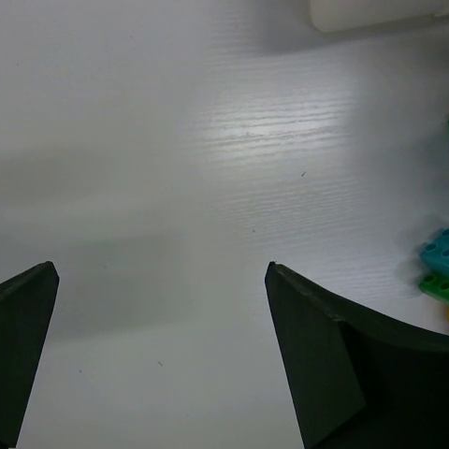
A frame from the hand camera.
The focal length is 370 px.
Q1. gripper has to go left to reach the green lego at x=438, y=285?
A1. no

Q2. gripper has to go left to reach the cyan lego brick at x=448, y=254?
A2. no

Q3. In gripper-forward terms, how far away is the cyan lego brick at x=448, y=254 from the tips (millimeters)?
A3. approx. 68mm

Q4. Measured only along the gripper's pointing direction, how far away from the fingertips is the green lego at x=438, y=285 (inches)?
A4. approx. 2.2in

